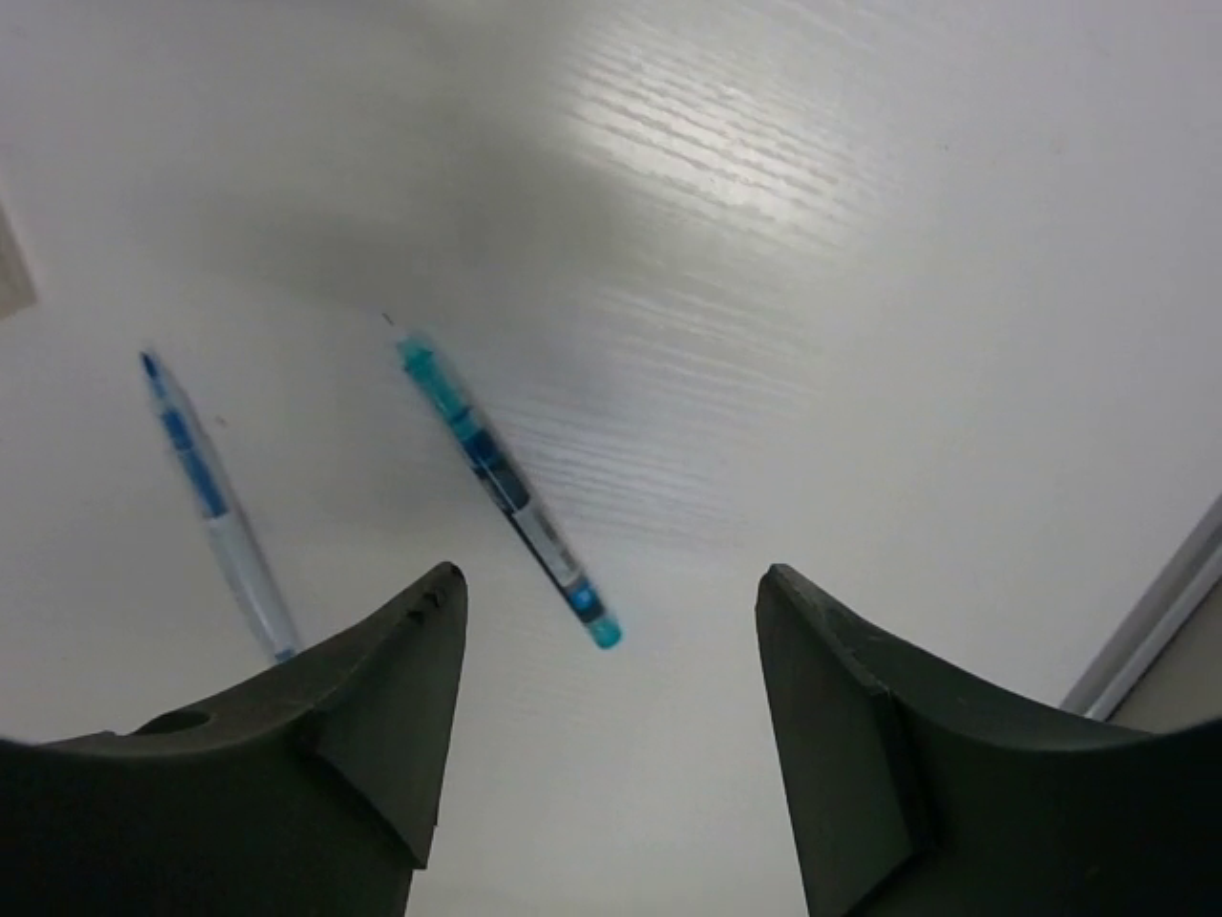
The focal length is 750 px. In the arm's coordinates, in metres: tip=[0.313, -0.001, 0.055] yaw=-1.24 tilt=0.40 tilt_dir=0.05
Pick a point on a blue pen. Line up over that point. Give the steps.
Blue pen: pixel (503, 478)
Going straight down, the gripper lands at: (582, 436)
Offset right in the image ≈ -0.022 m
Offset up in the image ≈ -0.008 m
Image right, in the arm's axes = (cos(yaw), sin(yaw)) = (cos(-1.24), sin(-1.24)) = (0.325, -0.946)
Image up, in the arm's axes = (-sin(yaw), cos(yaw)) = (0.946, 0.325)
Move = offset right × image right + offset up × image up = -0.022 × (0.325, -0.946) + (-0.008) × (0.946, 0.325) = (-0.015, 0.018) m
New position = tip + move = (0.313, -0.001) + (-0.015, 0.018) = (0.298, 0.017) m
Length of the move = √((-0.015)² + 0.018²) = 0.023 m
Lined up already (within 0.02 m)? 0.023 ≥ 0.02, so no
